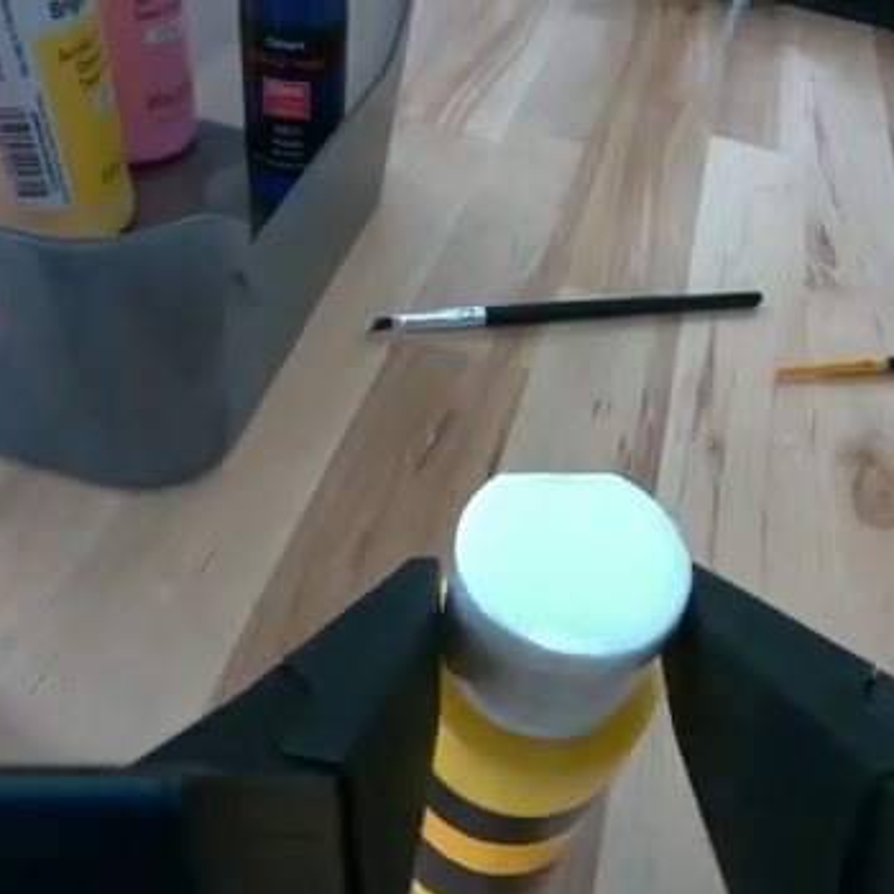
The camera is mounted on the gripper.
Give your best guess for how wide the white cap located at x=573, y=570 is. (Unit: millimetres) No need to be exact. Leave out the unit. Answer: 26
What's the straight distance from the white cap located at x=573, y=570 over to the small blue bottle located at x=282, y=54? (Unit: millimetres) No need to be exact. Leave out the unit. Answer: 224
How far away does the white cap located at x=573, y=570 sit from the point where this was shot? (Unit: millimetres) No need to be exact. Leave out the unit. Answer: 95
